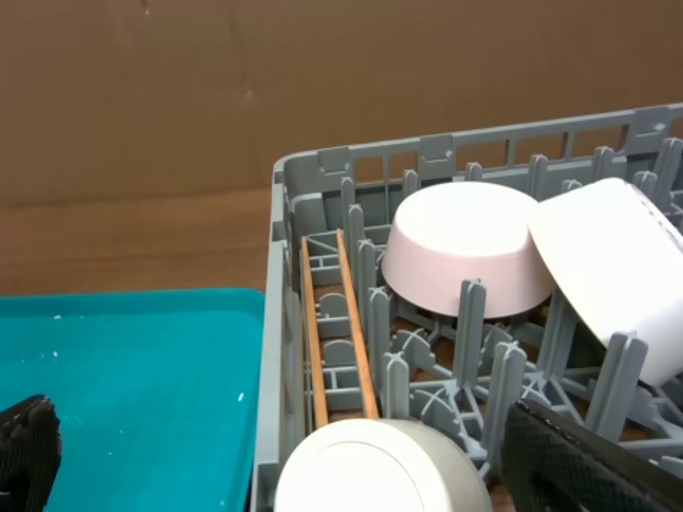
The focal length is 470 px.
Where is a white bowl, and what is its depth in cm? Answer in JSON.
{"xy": [636, 281], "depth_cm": 21.7}
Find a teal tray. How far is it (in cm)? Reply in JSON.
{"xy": [141, 360], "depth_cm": 36.9}
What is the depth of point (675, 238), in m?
0.229
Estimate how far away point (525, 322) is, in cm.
29.9
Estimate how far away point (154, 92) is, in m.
0.586
